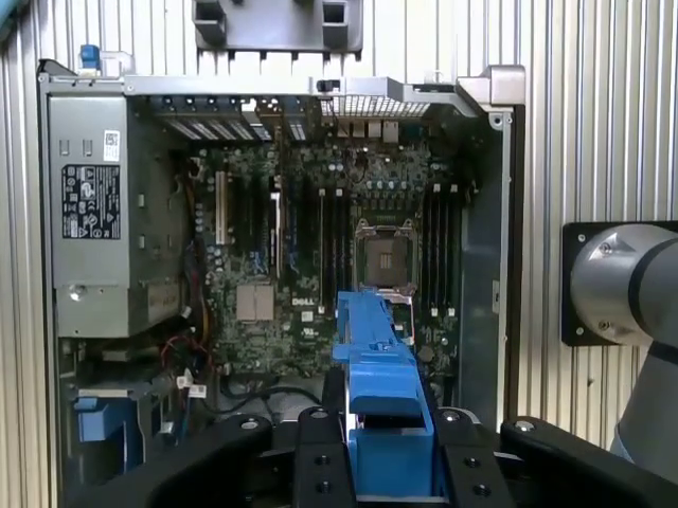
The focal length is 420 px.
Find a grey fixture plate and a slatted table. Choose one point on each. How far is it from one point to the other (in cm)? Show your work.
Grey fixture plate: at (274, 28), depth ~ 51.3 cm
Slatted table: at (592, 107), depth ~ 53.1 cm
Gap in the image plane ~ 41.4 cm
Depth gap = 53.1 - 51.3 = 1.8 cm
Distance = sqrt(gap in the image plane**2 + depth gap**2) = sqrt(41.4**2 + 1.8**2) = 41.4 cm
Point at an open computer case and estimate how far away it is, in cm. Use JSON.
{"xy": [482, 213], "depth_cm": 45.2}
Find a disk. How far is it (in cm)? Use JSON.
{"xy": [378, 361], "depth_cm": 13.5}
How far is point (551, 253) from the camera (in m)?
0.543
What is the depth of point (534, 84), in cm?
52.8
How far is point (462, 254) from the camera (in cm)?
51.6
